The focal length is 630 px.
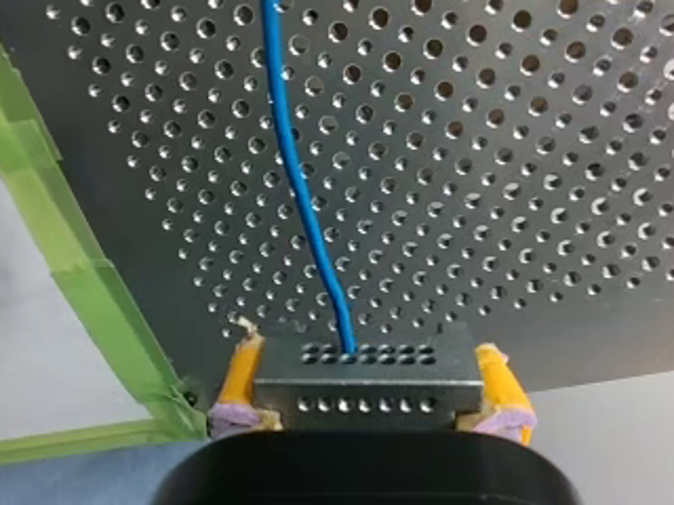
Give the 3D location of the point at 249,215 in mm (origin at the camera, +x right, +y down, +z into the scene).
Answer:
(-49, -21, 359)

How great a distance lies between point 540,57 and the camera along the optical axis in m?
0.289

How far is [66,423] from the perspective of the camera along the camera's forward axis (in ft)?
1.580

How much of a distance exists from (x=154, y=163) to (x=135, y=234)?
5.0cm

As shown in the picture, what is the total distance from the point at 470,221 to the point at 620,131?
84 mm

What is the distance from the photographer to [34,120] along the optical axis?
34.8 cm

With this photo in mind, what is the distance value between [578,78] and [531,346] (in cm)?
15.7

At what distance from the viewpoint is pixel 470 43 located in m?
0.291

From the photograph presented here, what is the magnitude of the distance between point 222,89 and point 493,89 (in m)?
0.133

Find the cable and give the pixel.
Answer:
[302, 198]

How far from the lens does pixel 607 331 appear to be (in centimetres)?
35.7

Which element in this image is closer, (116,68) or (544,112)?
(544,112)

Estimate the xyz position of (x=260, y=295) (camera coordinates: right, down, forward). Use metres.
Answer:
(-0.046, 0.026, 0.383)

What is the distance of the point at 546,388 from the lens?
15.12 inches

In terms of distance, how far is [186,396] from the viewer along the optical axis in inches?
17.25

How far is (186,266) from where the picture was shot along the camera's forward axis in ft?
1.250

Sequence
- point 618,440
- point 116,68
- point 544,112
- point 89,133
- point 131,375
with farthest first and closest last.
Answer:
point 131,375, point 618,440, point 89,133, point 116,68, point 544,112

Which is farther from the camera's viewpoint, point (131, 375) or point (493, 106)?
point (131, 375)
